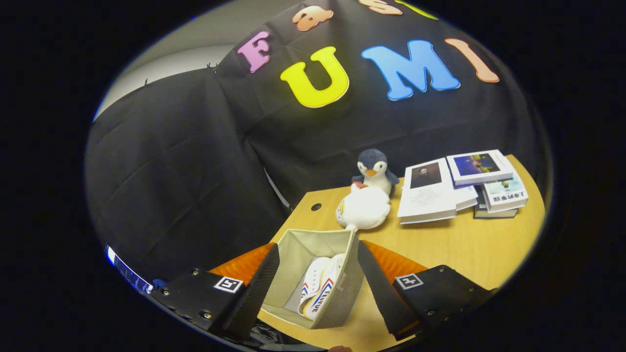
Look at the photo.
In this photo, of the point at column 297, row 69 and the point at column 426, row 194, the more distant one is the point at column 297, row 69.
When the point at column 219, row 278 and the point at column 297, row 222 are compared by camera distance, the farther is the point at column 297, row 222.
The estimated depth of the point at column 335, row 169 from the camera is 0.86 metres.
The distance between the lens and the point at column 248, row 205 is 0.93 metres.
The distance between the lens and the point at column 371, row 124 is 0.63 metres.
The point at column 219, row 278 lies at a distance from the point at column 371, row 124 of about 0.73 metres.
The distance of the point at column 297, row 69 from the point at column 297, row 222 is about 0.85 metres.
The real-world distance between the point at column 426, row 194 and the point at column 248, row 205 is approximately 0.93 metres.
